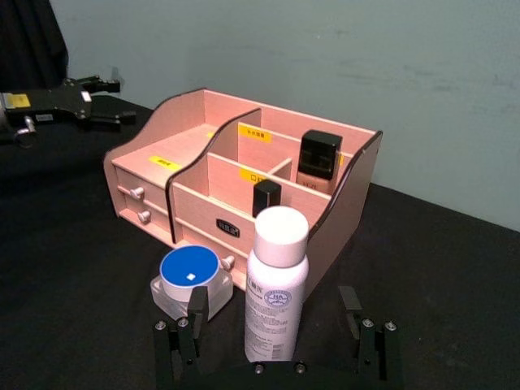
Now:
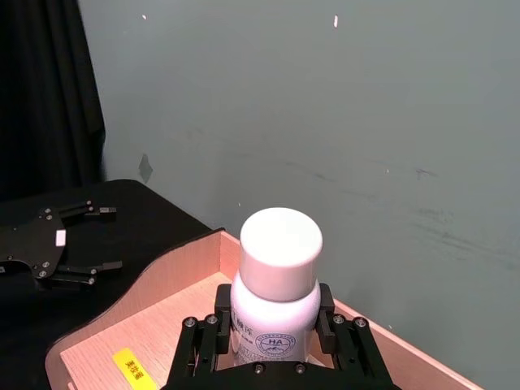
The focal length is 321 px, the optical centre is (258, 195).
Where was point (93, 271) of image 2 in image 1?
[116, 116]
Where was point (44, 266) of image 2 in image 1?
[81, 112]
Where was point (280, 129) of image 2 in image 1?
[238, 18]
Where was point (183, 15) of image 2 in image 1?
out of view
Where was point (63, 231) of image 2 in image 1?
[87, 93]
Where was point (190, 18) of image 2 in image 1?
out of view
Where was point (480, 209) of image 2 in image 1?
[377, 52]
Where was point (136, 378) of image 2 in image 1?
[167, 165]
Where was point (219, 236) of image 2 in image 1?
[203, 93]
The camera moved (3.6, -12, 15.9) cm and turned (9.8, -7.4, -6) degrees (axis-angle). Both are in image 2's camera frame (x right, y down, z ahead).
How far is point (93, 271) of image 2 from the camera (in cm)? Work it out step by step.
Match in image 1: (116, 116)
Lens distortion: small
Without the rotation = (116, 116) rotated by (-9.8, 7.4, 6) degrees = (172, 163)
Shift in y = 163 − 271 = -108 px
Pixels from centre = 163 − 195 = -32 px
Depth = (focal length × move down − pixels from centre × move ahead) / shift = (321 × (-12) − (-32) × 15.9) / (-108) = (-3852 − (-508.8)) / (-108) = -3343.2 / (-108) = 31.0 cm
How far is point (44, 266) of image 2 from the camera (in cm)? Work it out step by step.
Match in image 1: (81, 112)
Lens distortion: small
Without the rotation = (81, 112) rotated by (-9.8, 7.4, 6) degrees = (142, 157)
Shift in y = 157 − 266 = -109 px
Pixels from centre = 157 − 195 = -38 px
Depth = (focal length × move down − pixels from centre × move ahead) / shift = (321 × (-12) − (-38) × 15.9) / (-109) = (-3852 − (-604.2)) / (-109) = -3247.8 / (-109) = 29.8 cm
